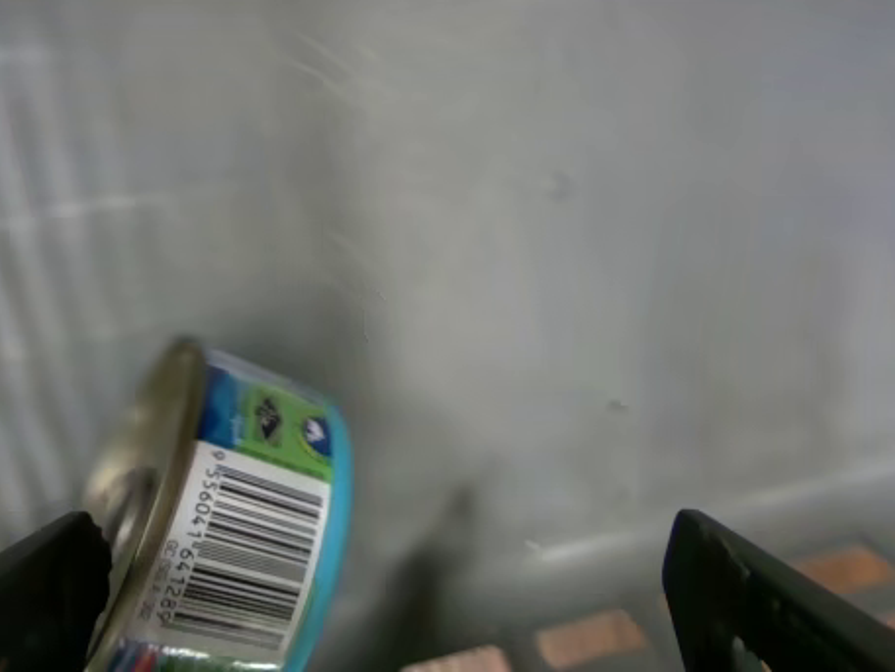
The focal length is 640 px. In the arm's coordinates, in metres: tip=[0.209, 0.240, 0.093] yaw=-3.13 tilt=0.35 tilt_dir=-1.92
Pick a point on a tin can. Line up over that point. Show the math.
Tin can: at (226, 606)
Spot straight below the gripper: (345, 406)
Gap right in the image ~ -0.024 m
Gap up in the image ~ -0.009 m
Image right, in the arm's axes = (cos(yaw), sin(yaw)) = (cos(-3.13), sin(-3.13)) = (-1.000, -0.012)
Image up, in the arm's axes = (-sin(yaw), cos(yaw)) = (0.012, -1.000)
Move = gap right * image right + gap up * image up = -0.024 * (-1.000, -0.012) + (-0.009) * (0.012, -1.000) = (0.024, 0.009) m
Target = tip + move = (0.209, 0.240) + (0.024, 0.009) = (0.233, 0.249) m
Length of the move = sqrt(0.024**2 + 0.009**2) = 0.026 m
Already lined up (within 0.02 m)? 0.026 >= 0.02, so no
